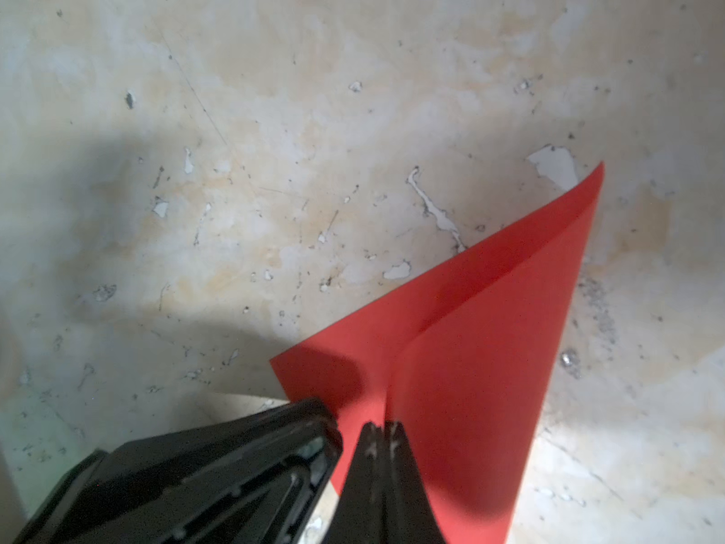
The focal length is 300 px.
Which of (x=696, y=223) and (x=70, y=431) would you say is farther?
(x=70, y=431)

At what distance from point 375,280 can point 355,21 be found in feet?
0.30

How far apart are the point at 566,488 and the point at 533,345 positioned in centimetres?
5.5

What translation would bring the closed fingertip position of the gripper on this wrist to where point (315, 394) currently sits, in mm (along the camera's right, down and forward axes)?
(-24, 0, 36)

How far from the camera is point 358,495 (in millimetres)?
70

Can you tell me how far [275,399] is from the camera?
14.0 cm

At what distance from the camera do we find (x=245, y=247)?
134 mm

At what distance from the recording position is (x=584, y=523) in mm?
113

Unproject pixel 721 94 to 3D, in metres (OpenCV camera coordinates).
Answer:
(0.110, -0.051, 0.087)

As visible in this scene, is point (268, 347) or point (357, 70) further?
point (268, 347)

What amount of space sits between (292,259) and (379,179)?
0.05m

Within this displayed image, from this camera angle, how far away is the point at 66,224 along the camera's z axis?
159 mm

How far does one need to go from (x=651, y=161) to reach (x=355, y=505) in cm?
12.7

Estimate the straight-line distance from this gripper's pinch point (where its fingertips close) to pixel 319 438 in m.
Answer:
0.02

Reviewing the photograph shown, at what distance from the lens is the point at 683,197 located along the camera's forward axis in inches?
3.65

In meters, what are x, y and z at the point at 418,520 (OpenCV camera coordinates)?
(0.010, 0.043, 0.057)

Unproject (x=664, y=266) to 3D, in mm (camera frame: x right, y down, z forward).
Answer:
(100, -2, 96)

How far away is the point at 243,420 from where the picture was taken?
0.394 feet

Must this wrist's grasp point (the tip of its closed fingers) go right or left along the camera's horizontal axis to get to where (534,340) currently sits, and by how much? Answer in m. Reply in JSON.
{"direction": "right", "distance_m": 0.056}

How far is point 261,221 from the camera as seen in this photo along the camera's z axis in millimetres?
131

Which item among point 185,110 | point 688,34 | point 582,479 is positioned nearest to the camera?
point 688,34

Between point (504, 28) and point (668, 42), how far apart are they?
0.05 metres

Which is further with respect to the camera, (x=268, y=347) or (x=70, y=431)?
(x=70, y=431)

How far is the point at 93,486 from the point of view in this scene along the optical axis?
105 mm

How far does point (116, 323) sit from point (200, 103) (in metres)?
0.11

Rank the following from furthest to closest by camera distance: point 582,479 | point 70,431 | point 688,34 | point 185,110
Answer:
point 70,431, point 185,110, point 582,479, point 688,34

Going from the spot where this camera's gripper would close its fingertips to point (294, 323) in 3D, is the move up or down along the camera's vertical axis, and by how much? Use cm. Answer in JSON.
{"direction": "up", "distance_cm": 2.8}
